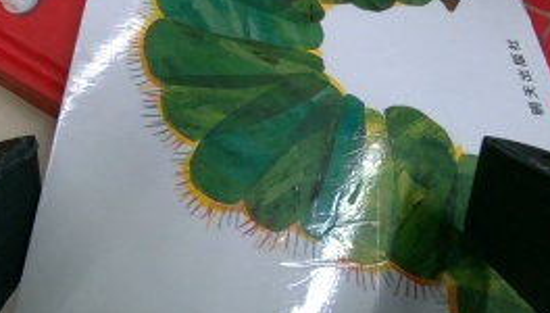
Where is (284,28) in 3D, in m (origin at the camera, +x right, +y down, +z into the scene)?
(0.002, -0.033, 0.115)

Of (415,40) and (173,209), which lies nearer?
(173,209)

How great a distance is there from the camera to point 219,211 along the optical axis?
8.3 centimetres

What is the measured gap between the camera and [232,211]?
84mm

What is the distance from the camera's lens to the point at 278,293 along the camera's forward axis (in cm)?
8.0

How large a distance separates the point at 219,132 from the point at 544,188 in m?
0.06

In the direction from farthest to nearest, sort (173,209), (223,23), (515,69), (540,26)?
(540,26)
(515,69)
(223,23)
(173,209)

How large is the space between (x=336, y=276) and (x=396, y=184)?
2.4cm

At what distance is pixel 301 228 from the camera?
0.283 feet

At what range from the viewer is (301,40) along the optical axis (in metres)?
0.11

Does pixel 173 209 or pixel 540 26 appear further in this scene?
pixel 540 26

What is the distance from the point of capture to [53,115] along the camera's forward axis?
0.11 meters

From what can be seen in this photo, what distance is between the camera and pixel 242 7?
0.11m

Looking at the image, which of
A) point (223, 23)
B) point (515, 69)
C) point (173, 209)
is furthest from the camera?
point (515, 69)

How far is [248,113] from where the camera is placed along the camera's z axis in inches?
3.70

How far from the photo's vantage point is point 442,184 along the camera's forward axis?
3.92 inches

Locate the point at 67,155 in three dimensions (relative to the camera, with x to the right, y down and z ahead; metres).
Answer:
(-0.039, 0.000, 0.081)

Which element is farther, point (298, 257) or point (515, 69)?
point (515, 69)

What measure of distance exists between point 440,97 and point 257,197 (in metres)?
0.05

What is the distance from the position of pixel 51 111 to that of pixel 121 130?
39 millimetres

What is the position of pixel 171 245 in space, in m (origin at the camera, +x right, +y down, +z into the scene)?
(-0.018, 0.015, 0.079)

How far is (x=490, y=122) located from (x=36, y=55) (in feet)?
0.37
